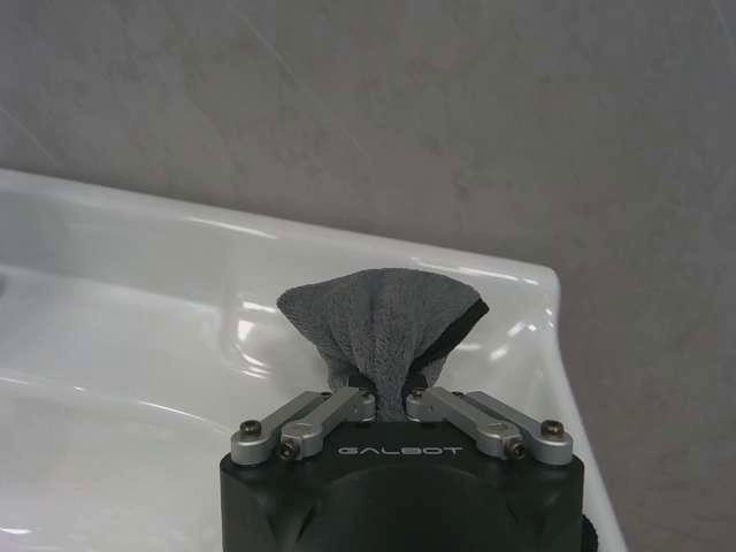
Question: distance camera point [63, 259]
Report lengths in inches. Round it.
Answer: Approximately 13 in.

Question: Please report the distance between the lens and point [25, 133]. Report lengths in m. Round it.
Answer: Point [25, 133] sits about 0.31 m away.

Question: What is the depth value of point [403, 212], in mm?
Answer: That's 313 mm.

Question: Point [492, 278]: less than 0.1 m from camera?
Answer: nope

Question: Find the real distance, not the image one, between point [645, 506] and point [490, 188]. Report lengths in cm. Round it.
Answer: It's about 41 cm.

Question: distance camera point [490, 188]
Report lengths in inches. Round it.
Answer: That's 12 in.

